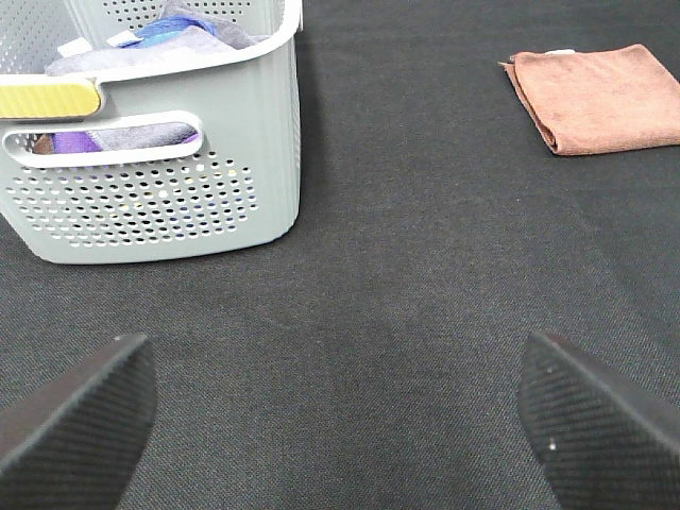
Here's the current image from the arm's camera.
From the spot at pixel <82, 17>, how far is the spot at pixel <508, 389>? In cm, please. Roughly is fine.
52
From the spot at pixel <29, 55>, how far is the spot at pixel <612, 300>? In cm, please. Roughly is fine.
51
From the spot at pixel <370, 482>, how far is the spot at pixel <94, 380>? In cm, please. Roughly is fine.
26
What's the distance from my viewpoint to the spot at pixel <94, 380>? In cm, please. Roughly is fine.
10
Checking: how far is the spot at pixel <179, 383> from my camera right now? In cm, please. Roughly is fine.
36
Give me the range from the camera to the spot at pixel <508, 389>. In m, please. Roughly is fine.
0.31
